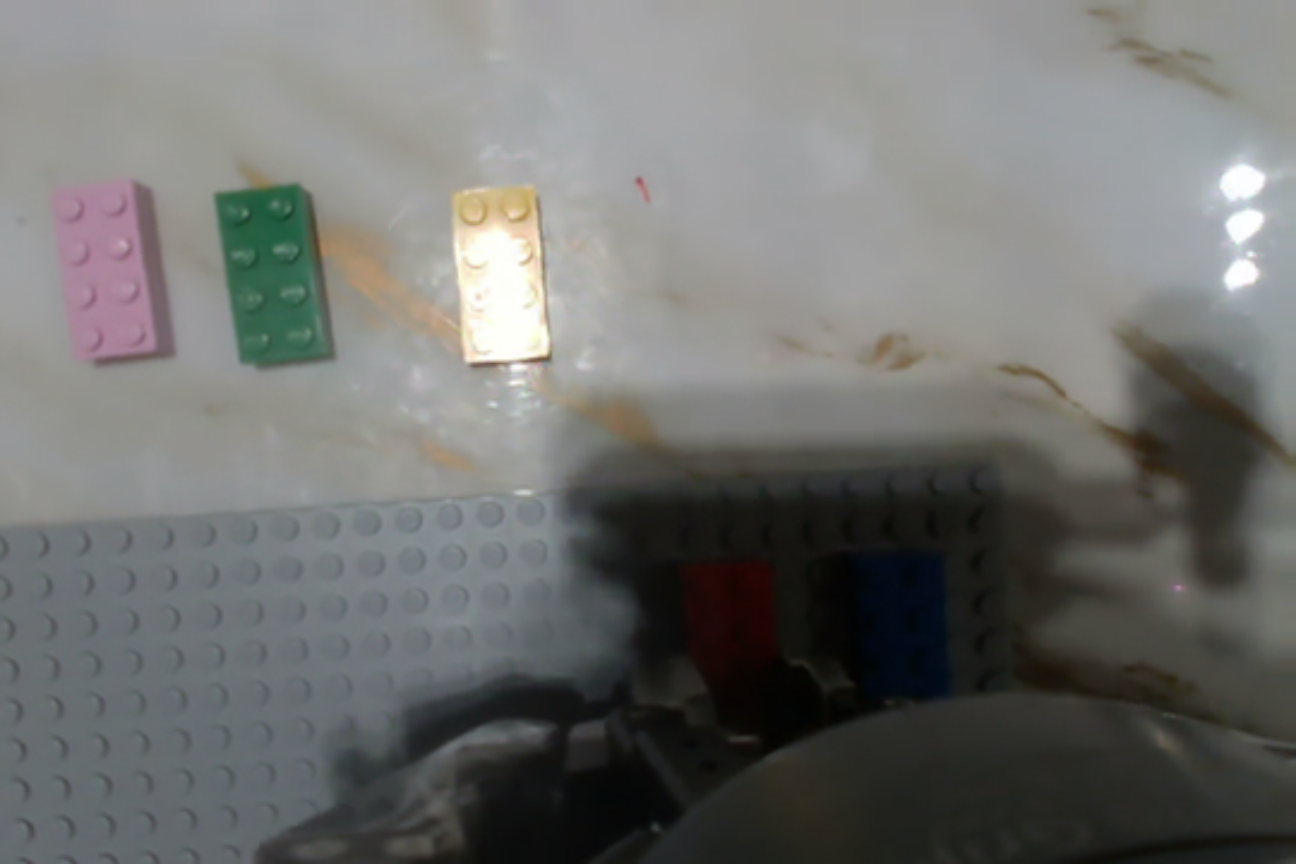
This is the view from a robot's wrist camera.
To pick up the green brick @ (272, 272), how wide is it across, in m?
My estimate is 0.017 m.
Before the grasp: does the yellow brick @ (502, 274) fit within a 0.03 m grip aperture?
Yes
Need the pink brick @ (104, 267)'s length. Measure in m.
0.032 m, roughly.
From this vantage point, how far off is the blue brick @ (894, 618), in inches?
Approximately 8.0 in.
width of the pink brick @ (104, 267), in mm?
18 mm or so.
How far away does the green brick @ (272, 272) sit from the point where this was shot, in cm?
About 20.4 cm from the camera.
